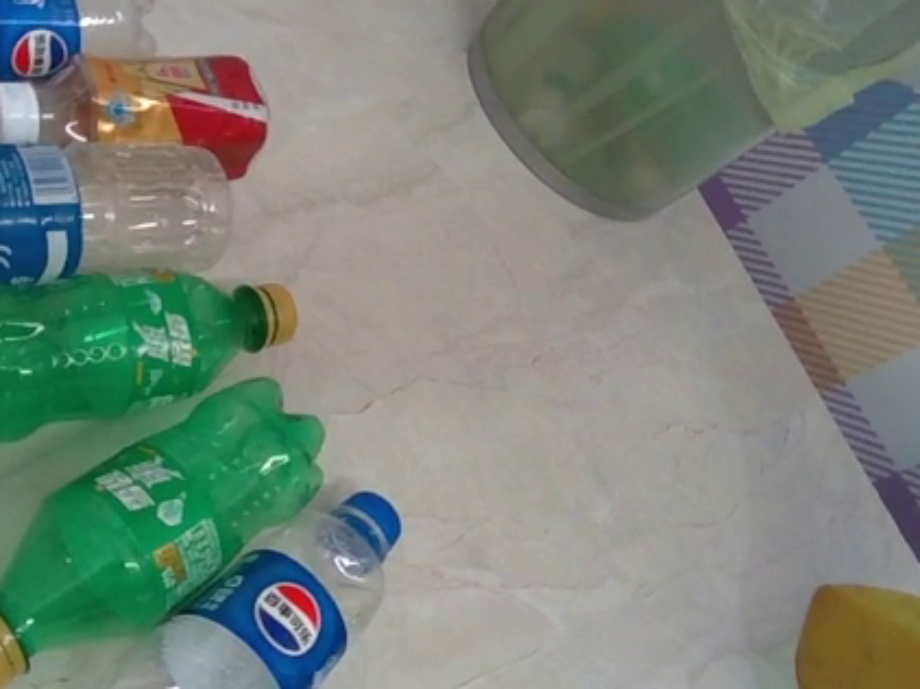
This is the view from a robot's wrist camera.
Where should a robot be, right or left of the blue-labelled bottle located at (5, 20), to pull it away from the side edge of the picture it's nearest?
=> right
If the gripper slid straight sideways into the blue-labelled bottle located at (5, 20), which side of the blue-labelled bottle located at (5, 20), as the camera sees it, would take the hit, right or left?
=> right
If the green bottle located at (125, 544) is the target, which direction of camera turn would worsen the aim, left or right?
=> right
